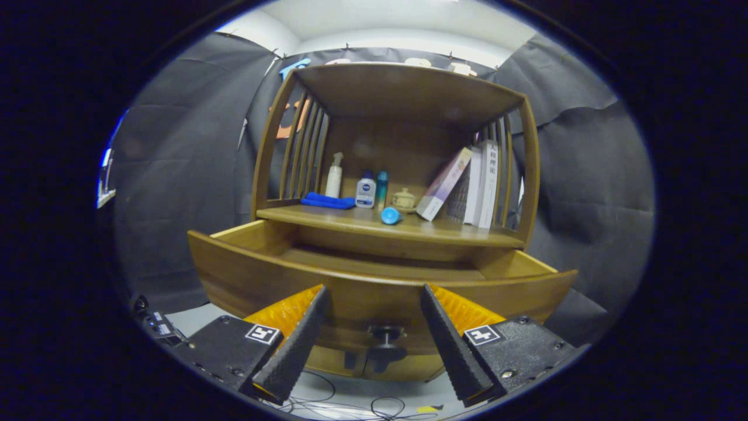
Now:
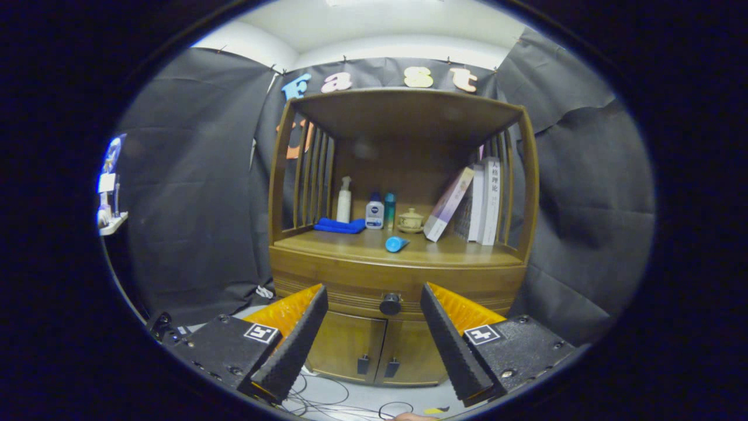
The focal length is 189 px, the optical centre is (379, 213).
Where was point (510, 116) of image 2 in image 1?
[511, 102]
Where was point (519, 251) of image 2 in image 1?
[519, 232]
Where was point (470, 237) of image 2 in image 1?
[465, 219]
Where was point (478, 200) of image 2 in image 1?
[475, 181]
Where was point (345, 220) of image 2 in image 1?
[334, 195]
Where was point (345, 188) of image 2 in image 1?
[336, 164]
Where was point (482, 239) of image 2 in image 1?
[478, 222]
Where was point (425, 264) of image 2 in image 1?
[420, 236]
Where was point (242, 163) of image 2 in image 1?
[231, 142]
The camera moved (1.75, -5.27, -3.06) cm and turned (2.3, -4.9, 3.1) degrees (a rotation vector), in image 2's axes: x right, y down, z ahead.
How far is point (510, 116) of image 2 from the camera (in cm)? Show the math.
Match in image 1: (511, 102)
Lens distortion: too large to triangulate
Estimated depth ≈ 31.0 cm
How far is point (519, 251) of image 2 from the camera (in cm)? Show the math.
Match in image 1: (519, 232)
Lens distortion: too large to triangulate
Estimated depth ≈ 30.7 cm
